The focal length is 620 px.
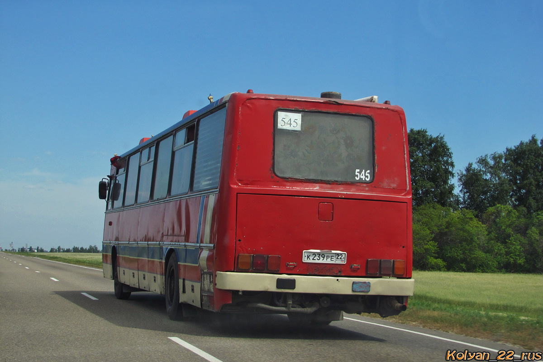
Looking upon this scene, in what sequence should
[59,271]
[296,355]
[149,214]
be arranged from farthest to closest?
[59,271] > [149,214] > [296,355]

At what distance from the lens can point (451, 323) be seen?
11492 mm

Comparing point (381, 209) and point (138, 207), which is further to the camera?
point (138, 207)

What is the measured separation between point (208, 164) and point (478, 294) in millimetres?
18398

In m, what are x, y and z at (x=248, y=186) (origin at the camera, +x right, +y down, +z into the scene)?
(-0.31, 0.07, 8.41)

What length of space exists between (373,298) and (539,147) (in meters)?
76.2

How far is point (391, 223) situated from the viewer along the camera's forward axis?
29.0 ft

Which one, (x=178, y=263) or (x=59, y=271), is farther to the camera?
(x=59, y=271)

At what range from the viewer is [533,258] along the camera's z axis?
7062 cm

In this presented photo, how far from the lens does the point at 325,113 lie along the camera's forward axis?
886 centimetres

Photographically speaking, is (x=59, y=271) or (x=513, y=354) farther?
(x=59, y=271)

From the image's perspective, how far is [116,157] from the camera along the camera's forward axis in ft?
56.7

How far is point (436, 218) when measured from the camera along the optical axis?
2576 inches

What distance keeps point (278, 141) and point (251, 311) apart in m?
2.38

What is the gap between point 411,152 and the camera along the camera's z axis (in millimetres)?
71125

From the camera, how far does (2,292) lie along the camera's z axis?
16.6m

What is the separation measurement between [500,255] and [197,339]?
66.8 m

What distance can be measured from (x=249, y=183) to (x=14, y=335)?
13.0 ft

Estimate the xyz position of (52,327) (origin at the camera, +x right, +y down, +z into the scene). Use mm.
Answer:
(-3356, 2248, 9531)

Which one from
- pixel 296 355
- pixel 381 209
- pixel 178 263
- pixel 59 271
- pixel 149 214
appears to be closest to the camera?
pixel 296 355

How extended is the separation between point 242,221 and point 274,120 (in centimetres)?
151

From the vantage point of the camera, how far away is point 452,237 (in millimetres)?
68062

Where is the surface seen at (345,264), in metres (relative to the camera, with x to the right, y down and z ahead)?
(1.01, 1.15, 8.52)
